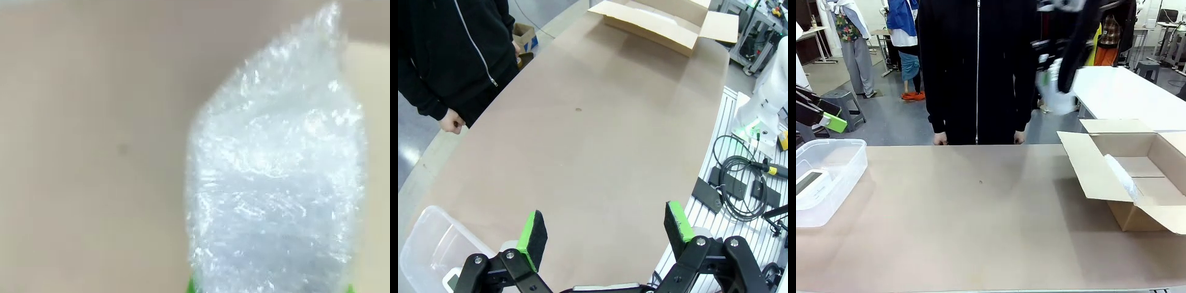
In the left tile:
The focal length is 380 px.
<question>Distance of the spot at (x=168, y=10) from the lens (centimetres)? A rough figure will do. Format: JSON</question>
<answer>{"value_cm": 52}</answer>
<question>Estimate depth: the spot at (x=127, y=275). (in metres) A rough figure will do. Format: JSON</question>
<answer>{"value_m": 0.55}</answer>
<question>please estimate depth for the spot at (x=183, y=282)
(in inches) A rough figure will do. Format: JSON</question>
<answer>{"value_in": 21}</answer>
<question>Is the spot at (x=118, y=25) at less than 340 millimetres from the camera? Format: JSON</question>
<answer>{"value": false}</answer>
